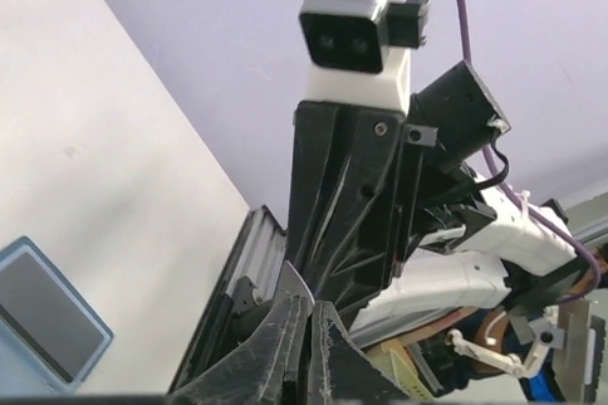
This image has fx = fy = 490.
* **est. length of the dark rectangle:** 8.4 centimeters
* **the dark rectangle depth:** 33.1 centimeters
